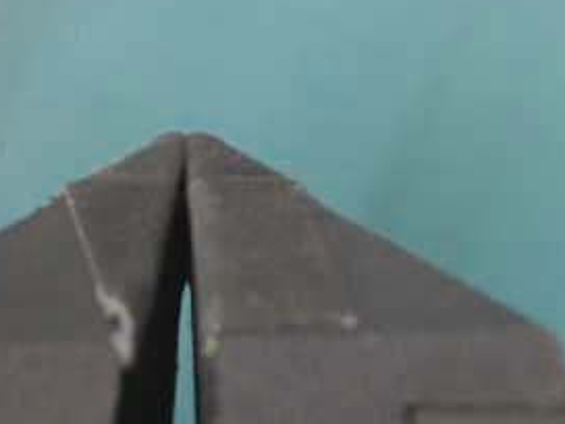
**Question:** Is the spot at (549, 109) in excess of 20 in from the lens? (Y/N)
**Answer:** N

**Question:** Is the spot at (146, 86) in excess of 20 in from the lens? (Y/N)
**Answer:** N

**Question:** Is the spot at (364, 371) in excess of 1.3 in from the lens? (Y/N)
**Answer:** Y

